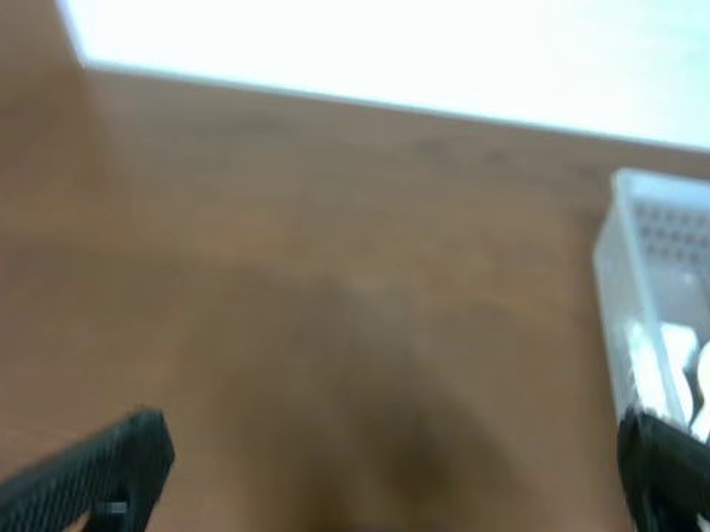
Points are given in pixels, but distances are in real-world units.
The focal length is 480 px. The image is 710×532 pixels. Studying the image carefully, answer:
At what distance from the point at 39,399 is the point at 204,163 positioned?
29.7 centimetres

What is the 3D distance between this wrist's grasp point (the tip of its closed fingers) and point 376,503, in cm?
22.7

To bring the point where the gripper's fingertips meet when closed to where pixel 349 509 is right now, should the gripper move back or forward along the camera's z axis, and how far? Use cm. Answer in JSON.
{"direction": "forward", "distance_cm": 19.6}

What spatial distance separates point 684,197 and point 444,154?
0.865 feet

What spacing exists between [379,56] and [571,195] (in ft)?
0.989

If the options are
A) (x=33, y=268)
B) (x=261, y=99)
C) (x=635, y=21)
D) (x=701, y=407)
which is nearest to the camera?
(x=701, y=407)

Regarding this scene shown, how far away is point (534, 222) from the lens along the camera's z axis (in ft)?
1.610

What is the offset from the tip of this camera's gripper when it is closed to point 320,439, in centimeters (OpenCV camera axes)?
(-2.8, 8.2, 22.7)

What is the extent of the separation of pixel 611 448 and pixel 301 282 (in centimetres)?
27.0

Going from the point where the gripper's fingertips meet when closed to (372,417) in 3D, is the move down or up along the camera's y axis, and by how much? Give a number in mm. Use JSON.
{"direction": "down", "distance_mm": 71}

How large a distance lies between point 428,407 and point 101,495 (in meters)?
0.282

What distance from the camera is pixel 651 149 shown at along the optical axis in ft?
1.974

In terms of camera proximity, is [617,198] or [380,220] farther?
[380,220]

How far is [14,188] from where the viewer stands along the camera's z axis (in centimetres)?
50.7

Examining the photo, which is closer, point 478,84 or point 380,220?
point 380,220

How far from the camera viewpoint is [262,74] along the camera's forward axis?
0.679m

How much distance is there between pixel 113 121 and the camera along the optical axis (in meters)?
0.608

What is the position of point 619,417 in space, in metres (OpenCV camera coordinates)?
(0.189, 0.109, 0.330)

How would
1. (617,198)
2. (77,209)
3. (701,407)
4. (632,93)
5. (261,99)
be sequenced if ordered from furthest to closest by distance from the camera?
(261,99), (632,93), (77,209), (617,198), (701,407)

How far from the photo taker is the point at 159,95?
2.174 ft

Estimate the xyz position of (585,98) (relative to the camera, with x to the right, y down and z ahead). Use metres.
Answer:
(0.295, -0.215, 0.594)

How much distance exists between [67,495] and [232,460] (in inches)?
10.12

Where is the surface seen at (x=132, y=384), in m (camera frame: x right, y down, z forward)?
(-0.156, 0.084, 0.349)

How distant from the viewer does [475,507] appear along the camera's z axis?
0.291m

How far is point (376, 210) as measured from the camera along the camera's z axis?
49.6 cm

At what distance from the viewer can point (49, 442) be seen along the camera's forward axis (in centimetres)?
31.9

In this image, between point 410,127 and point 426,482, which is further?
point 410,127
